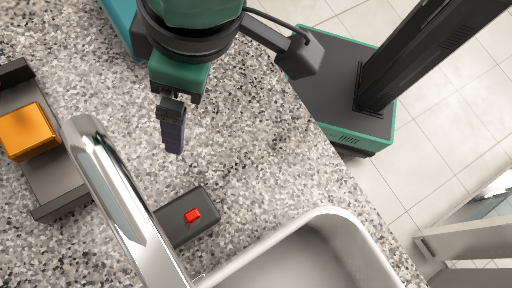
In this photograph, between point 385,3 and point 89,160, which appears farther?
point 385,3

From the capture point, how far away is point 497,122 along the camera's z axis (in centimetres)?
177.7

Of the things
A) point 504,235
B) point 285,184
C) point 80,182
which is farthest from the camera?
point 504,235

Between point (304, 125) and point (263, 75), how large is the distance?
0.363ft

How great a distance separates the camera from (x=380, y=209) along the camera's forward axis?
1.536 m

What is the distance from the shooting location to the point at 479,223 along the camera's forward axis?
120.7 centimetres

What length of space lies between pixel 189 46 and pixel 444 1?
908mm

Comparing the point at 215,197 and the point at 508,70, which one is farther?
the point at 508,70

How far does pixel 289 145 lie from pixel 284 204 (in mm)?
97

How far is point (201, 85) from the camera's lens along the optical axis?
264 millimetres

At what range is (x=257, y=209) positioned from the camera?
574mm

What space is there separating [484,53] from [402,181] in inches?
33.79

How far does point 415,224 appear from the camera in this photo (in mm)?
1543

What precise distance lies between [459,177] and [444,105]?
0.339 metres

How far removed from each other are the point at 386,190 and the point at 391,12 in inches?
35.44

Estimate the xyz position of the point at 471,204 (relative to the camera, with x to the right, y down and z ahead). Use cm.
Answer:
(87.8, 24.7, 155.0)

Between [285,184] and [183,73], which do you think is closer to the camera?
[183,73]

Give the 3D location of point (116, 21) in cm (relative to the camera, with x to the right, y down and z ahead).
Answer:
(-20.9, -18.3, 56.9)

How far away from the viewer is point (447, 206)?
5.232 feet

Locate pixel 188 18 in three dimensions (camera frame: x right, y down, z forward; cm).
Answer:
(-3.8, -7.0, 21.3)

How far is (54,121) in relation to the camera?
54.9 centimetres

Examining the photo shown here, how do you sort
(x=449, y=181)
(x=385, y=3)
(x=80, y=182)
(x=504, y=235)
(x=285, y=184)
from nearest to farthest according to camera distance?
(x=80, y=182) < (x=285, y=184) < (x=504, y=235) < (x=449, y=181) < (x=385, y=3)

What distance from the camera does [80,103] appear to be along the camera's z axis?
0.576 m
